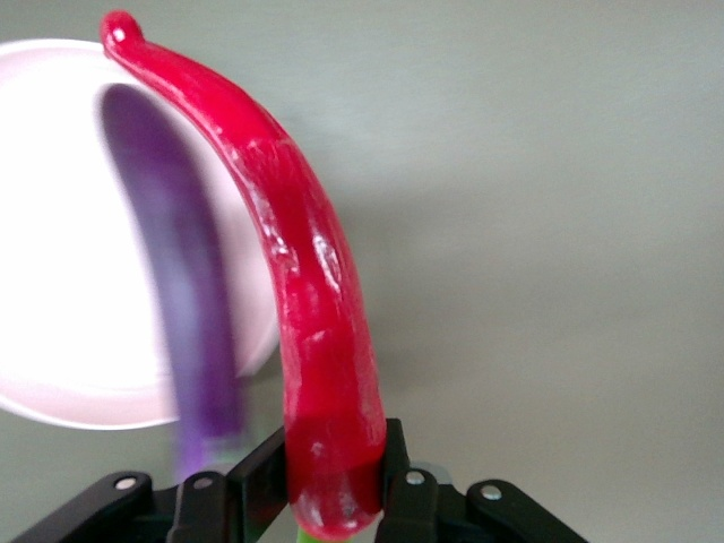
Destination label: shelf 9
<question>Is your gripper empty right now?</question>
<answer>No, your gripper has something between its jaws.</answer>
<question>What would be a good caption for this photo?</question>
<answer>A glossy red pepper-shaped object held in a black gripper, with a blurry purple object and a pale round dish behind it.</answer>
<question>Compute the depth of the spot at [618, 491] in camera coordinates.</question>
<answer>It's roughly 12.4 in from the lens.</answer>
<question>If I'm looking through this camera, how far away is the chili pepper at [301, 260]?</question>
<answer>4.1 in, roughly.</answer>
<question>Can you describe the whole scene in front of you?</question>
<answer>Your black gripper is holding a long, curved, shiny red object that looks like a chili pepper. Behind it are a blurry, elongated purple object and a bright, pale round dish. The background is a plain greyish surface.</answer>
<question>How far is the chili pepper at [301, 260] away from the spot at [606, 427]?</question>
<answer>They're about 11.5 in apart.</answer>
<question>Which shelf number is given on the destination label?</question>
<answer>The destination label says shelf 9.</answer>
